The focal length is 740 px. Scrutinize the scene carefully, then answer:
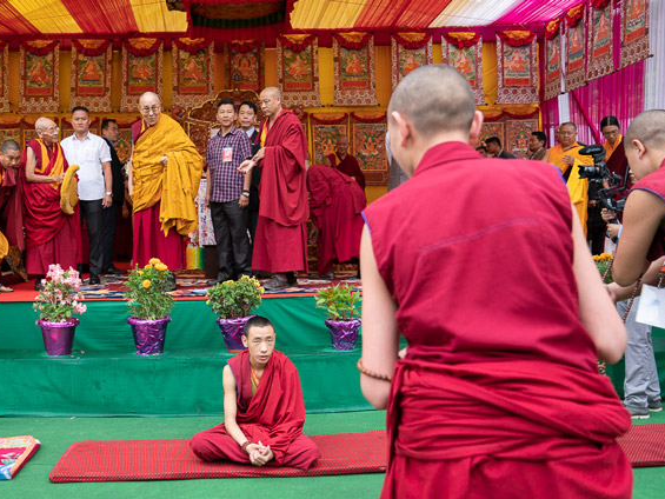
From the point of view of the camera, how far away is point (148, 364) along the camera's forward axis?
4322 mm

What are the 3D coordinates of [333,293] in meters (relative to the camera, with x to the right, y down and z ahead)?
(0.01, 0.27, 4.58)

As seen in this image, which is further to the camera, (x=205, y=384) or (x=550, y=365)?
(x=205, y=384)

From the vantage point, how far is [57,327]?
14.4 feet

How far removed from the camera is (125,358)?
4.32 metres

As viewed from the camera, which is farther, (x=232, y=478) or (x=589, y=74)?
(x=589, y=74)

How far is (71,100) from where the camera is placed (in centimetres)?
914

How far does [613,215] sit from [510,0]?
5.43 m

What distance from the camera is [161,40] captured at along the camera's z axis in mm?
9363

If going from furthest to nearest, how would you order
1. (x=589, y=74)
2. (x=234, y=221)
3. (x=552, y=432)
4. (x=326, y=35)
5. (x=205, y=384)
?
(x=326, y=35) → (x=589, y=74) → (x=234, y=221) → (x=205, y=384) → (x=552, y=432)

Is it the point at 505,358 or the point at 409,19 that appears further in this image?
the point at 409,19

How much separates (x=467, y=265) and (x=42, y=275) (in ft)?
18.2

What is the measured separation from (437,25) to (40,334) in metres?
6.40

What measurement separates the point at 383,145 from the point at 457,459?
8.77 m

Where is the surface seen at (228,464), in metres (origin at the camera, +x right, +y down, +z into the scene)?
(-0.48, 0.99, 3.38)

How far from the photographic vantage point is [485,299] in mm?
1182

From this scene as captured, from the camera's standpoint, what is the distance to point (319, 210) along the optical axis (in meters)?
7.76

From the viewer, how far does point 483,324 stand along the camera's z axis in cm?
118

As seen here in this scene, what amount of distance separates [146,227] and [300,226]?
1327 mm

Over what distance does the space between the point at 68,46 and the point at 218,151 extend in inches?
174

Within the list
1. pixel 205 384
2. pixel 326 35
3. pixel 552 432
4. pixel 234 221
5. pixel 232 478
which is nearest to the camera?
pixel 552 432

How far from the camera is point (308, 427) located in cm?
410

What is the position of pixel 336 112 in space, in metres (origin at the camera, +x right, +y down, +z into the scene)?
(0.04, -1.80, 9.69)
